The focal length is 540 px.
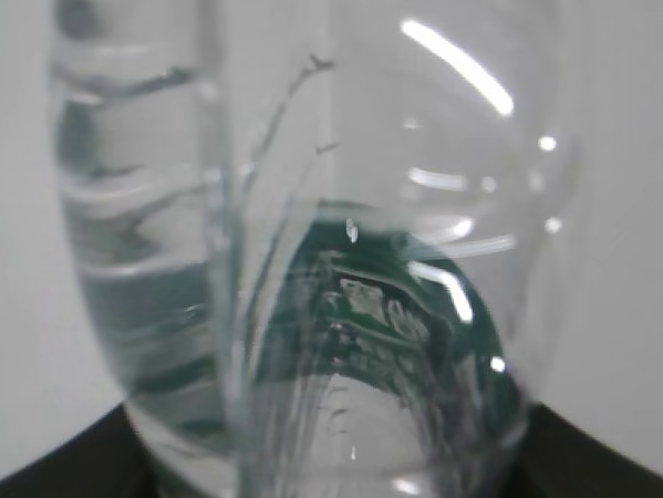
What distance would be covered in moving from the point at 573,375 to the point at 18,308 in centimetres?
28.5

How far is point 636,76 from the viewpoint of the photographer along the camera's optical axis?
29.0 centimetres

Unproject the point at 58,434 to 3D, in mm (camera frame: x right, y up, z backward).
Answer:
(-157, -106, -317)

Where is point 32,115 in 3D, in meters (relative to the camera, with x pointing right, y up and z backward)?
(-0.152, 0.068, -0.276)

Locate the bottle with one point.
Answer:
[302,262]

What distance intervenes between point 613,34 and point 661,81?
0.115 ft

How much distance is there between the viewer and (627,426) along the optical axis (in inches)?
11.06

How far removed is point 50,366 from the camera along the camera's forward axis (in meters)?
0.306

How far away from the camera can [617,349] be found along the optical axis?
0.937 feet

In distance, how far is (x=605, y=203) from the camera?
0.949 ft

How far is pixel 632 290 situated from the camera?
0.287 meters

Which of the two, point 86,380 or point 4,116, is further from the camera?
point 86,380

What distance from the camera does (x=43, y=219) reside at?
0.955 ft

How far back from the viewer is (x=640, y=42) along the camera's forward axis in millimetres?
288

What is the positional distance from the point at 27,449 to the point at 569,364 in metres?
0.287

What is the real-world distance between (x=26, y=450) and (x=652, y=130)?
14.55 inches
